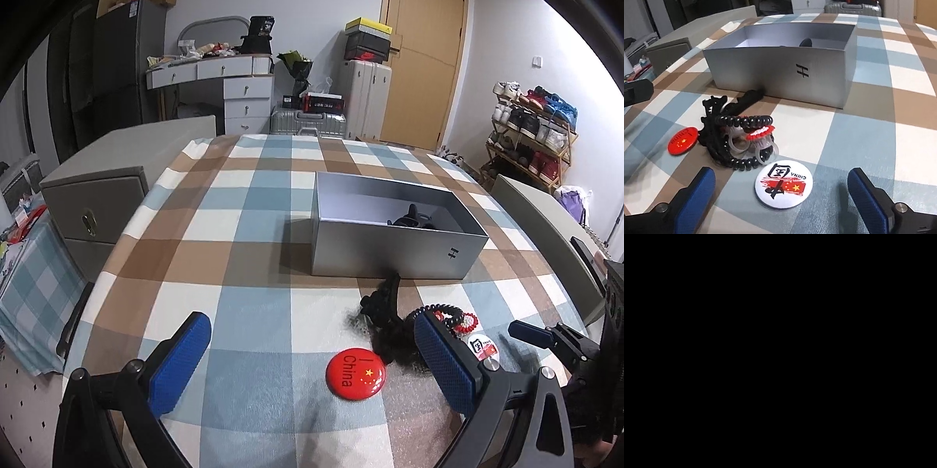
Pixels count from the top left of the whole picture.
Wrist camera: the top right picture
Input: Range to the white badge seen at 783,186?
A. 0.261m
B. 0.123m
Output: B.
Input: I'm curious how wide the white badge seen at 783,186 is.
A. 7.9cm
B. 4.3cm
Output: B.
